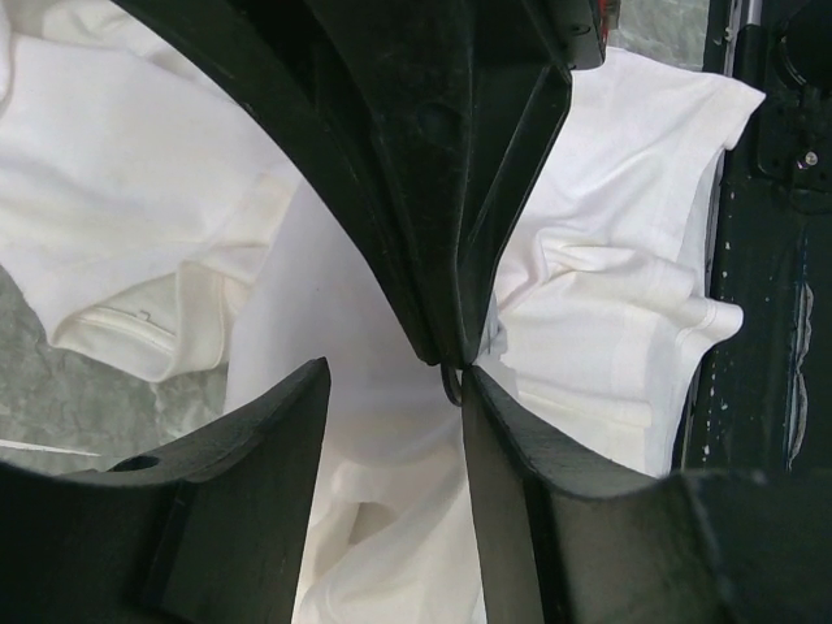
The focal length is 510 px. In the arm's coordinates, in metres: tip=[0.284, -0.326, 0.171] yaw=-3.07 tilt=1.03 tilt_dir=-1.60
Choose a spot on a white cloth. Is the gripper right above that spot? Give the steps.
White cloth: at (146, 191)
Going straight down, the gripper lands at: (381, 378)
Error right in the picture ≈ -0.120 m
Error up in the picture ≈ 0.100 m
Picture right, in the arm's axes = (cos(yaw), sin(yaw)) = (cos(-3.07), sin(-3.07)) = (-0.997, -0.072)
Picture up, in the arm's axes = (-sin(yaw), cos(yaw)) = (0.072, -0.997)
Move = error right × picture right + error up × picture up = -0.120 × (-0.997, -0.072) + 0.100 × (0.072, -0.997) = (0.127, -0.091) m
Goal = tip + move = (0.284, -0.326) + (0.127, -0.091) = (0.411, -0.417) m
Distance to move = √(0.127² + (-0.091)²) = 0.156 m
Lined up (within 0.02 m)? 0.156 ≥ 0.02, so no
